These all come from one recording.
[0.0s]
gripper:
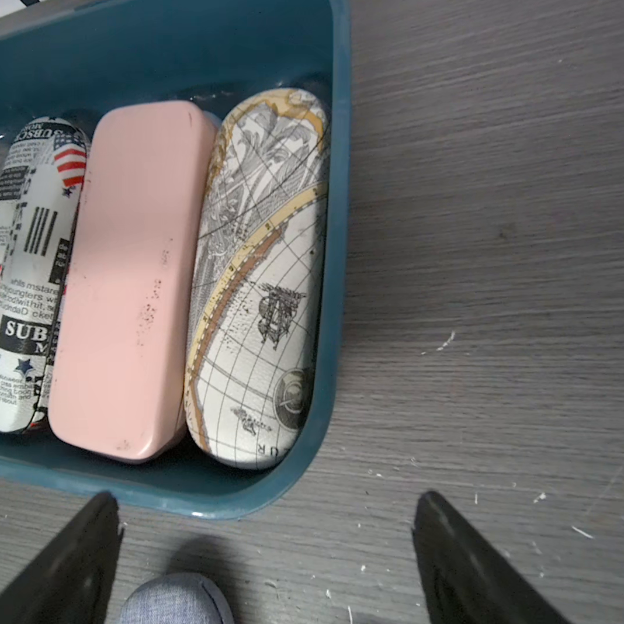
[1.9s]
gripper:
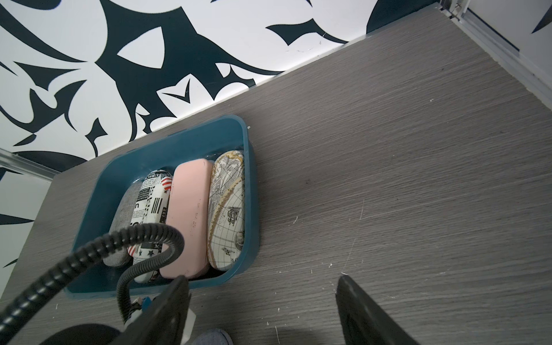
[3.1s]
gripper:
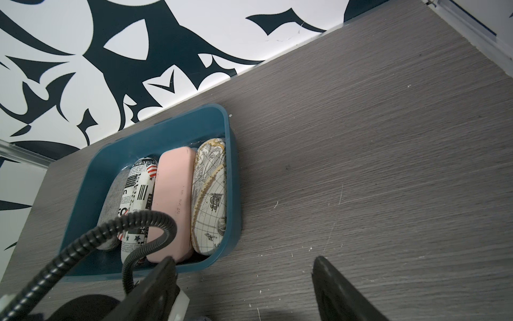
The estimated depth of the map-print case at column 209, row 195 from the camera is 24.8 cm.
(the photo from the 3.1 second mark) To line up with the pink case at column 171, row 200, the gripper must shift left.
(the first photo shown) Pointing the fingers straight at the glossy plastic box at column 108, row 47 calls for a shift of 10.8 cm left and 10.3 cm up.
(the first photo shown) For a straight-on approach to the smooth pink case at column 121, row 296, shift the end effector 7.3 cm left and 0.1 cm up.
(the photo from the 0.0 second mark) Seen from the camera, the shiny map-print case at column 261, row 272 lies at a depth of 16.2 cm.
